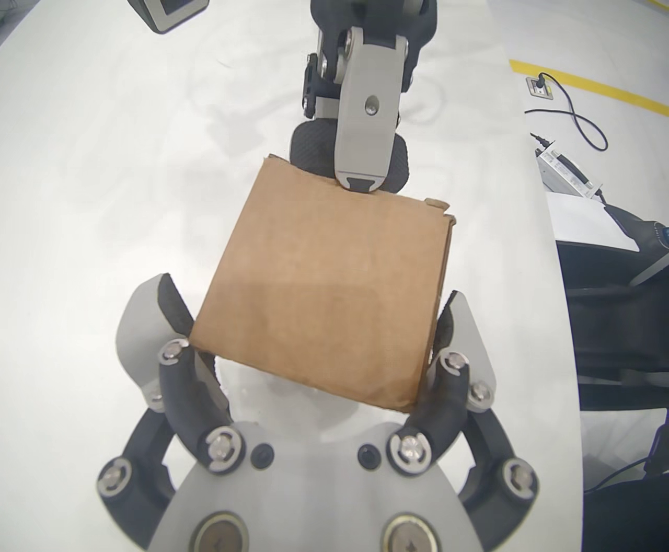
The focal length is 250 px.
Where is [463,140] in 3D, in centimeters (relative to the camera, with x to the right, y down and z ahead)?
(13.3, -13.0, 22.4)

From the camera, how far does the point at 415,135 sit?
0.22m

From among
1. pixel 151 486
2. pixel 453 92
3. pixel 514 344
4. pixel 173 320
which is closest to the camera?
pixel 151 486

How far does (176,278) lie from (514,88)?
1.252 feet

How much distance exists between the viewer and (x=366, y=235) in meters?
0.10

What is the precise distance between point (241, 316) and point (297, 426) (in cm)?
10.0

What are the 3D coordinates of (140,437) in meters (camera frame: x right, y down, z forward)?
(-0.054, 0.048, 0.072)

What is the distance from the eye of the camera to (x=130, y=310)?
0.09 metres

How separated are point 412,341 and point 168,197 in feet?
0.65

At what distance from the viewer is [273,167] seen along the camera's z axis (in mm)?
106

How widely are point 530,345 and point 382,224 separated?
164mm

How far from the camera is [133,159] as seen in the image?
19.5 centimetres

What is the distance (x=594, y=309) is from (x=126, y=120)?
2.712 ft

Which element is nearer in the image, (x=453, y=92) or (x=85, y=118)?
(x=85, y=118)

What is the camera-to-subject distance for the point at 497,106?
0.24m

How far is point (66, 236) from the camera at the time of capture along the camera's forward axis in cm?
17.4

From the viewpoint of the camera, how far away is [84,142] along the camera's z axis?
0.20 meters

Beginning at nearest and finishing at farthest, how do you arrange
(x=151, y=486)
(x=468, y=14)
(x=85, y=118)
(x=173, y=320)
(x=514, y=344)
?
(x=151, y=486) < (x=173, y=320) < (x=514, y=344) < (x=85, y=118) < (x=468, y=14)

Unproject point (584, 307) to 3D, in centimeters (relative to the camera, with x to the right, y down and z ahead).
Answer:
(56.2, 5.6, 49.6)

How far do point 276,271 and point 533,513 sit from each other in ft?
0.73

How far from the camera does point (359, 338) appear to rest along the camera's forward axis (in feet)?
0.28

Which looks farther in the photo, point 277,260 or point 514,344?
point 514,344

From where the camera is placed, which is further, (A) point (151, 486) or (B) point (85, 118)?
(B) point (85, 118)
